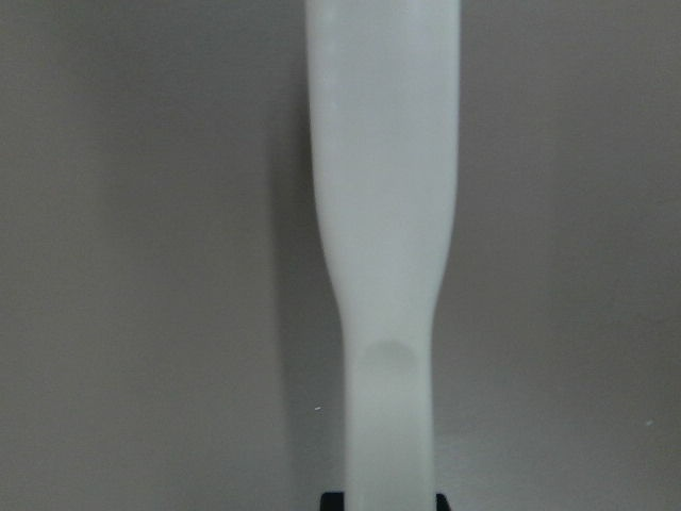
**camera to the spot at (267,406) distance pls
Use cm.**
~28.8 cm

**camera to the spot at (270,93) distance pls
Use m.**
~0.263 m

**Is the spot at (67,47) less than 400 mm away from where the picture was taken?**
yep

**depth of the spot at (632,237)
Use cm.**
~28.3 cm

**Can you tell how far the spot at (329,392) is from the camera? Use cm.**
~28.8 cm

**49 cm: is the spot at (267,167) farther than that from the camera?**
nope

